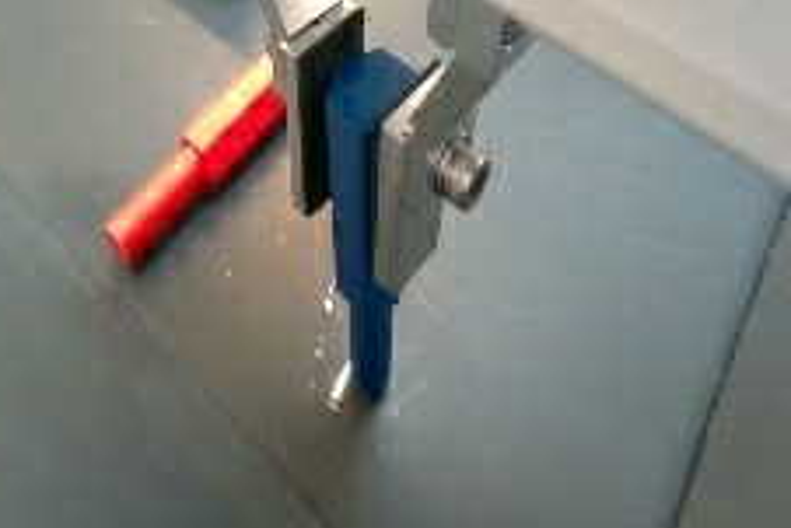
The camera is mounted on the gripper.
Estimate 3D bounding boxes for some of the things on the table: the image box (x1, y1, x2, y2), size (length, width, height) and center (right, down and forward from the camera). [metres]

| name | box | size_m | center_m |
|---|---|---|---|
| red plastic peg | [105, 56, 287, 269] | [0.092, 0.020, 0.021] | [-0.085, -0.023, 0.236] |

